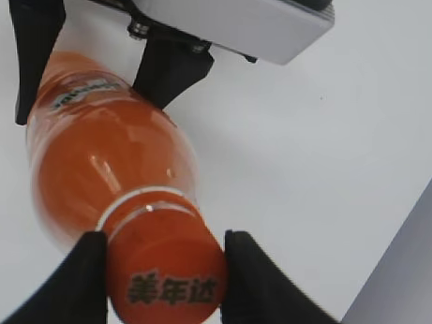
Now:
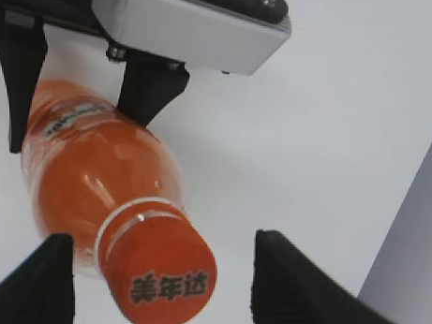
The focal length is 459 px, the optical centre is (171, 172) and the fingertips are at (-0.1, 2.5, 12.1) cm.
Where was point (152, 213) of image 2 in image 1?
[162, 204]
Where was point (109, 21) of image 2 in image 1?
out of view
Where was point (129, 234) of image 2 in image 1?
[134, 225]
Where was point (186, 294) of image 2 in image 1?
[190, 301]
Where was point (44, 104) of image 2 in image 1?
[55, 76]
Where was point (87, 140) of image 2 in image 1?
[98, 118]
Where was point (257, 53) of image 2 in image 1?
[295, 42]
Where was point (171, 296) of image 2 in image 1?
[173, 301]
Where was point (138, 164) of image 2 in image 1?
[151, 149]
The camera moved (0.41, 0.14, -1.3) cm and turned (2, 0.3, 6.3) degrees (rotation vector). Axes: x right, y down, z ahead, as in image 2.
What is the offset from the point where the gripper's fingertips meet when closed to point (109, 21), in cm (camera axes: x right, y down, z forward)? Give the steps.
Same point in image 1: out of view, so can't triangulate
Depth by eye ≈ 15.5 cm
Right of the camera = (x - centre x) · depth / focal length = (109 - 171) · 15.5 / 459 = -2.1 cm
Down from the camera = (y - centre y) · depth / focal length = (21 - 172) · 15.5 / 459 = -5.1 cm
From the fingertips = (right, down, depth) - fingertips = (-2.1, -5.1, 15.5) - (-0.1, 2.5, 12.1) = (-2.0, -7.6, 3.4) cm
Would the fingertips close on that exact spot? no
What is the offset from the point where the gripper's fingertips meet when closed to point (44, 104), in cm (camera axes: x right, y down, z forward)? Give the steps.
Same point in image 1: (55, 76)
Lens distortion: small
Without the rotation = (55, 76) rotated by (-2, -0.3, -6.3) degrees = (44, 106)
Parallax in y = 106 - 104 = 2 px, too small to triangulate
Depth by eye ≈ 24.2 cm
Right of the camera = (x - centre x) · depth / focal length = (44 - 171) · 24.2 / 459 = -6.7 cm
Down from the camera = (y - centre y) · depth / focal length = (104 - 172) · 24.2 / 459 = -3.6 cm
From the fingertips = (right, down, depth) - fingertips = (-6.7, -3.6, 24.2) - (-0.1, 2.5, 12.1) = (-6.6, -6.1, 12.1) cm
Would the fingertips close on that exact spot? no
